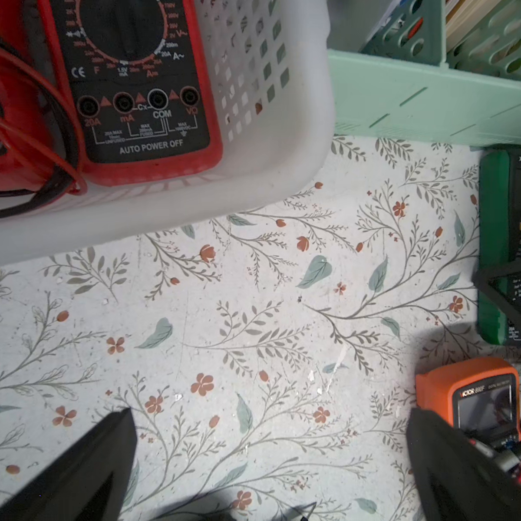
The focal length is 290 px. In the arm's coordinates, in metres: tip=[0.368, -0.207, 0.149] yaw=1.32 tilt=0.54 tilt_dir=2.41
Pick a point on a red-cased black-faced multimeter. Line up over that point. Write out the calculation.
Red-cased black-faced multimeter: pixel (126, 49)
Going straight down, the gripper lands at: (219, 332)
Offset right in the picture ≈ -0.056 m
Offset up in the picture ≈ 0.164 m
Picture right, in the arm's axes = (cos(yaw), sin(yaw)) = (cos(1.32), sin(1.32)) = (0.248, 0.969)
Picture up, in the arm's axes = (-sin(yaw), cos(yaw)) = (-0.969, 0.248)
Move = offset right × picture right + offset up × picture up = -0.056 × (0.248, 0.969) + 0.164 × (-0.969, 0.248) = (-0.173, -0.014) m
New position = tip + move = (0.368, -0.207) + (-0.173, -0.014) = (0.195, -0.221) m
Distance to move = √((-0.173)² + (-0.014)²) = 0.174 m
Lined up to begin with (within 0.02 m)? 0.174 ≥ 0.02, so no
